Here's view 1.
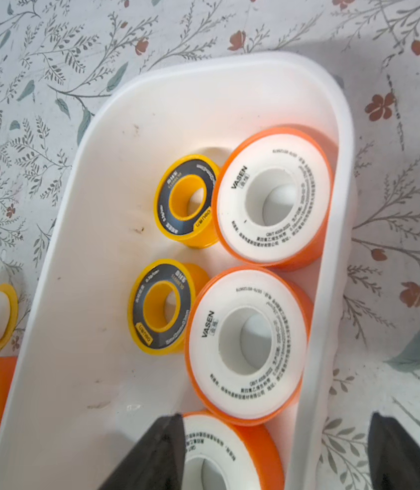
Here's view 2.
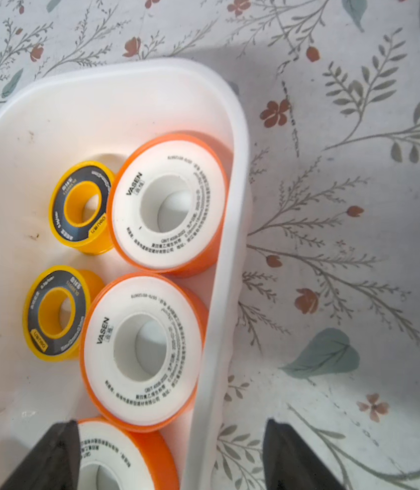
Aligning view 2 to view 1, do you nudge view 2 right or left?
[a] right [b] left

[a]

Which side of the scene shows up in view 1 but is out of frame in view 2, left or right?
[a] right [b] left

[b]

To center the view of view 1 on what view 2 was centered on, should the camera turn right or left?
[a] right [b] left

[a]

